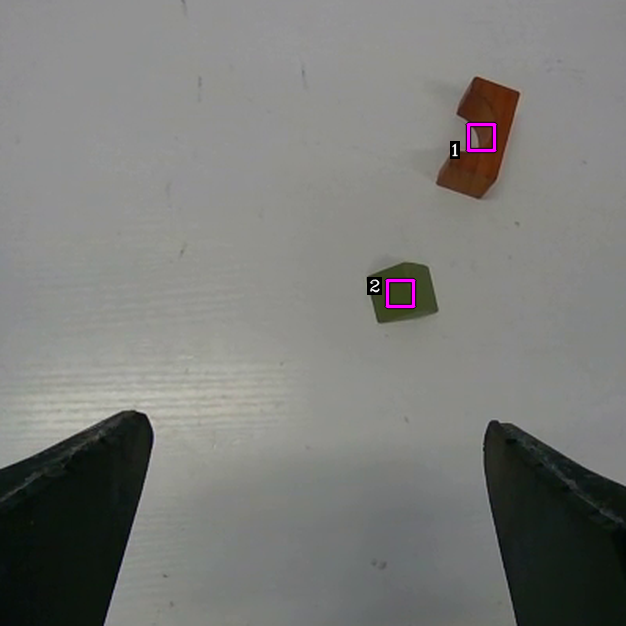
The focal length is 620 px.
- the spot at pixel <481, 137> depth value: 38.2cm
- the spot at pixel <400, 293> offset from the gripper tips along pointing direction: 17.6cm
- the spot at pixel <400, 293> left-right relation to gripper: Right
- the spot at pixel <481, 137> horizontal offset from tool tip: Right by 9.3cm
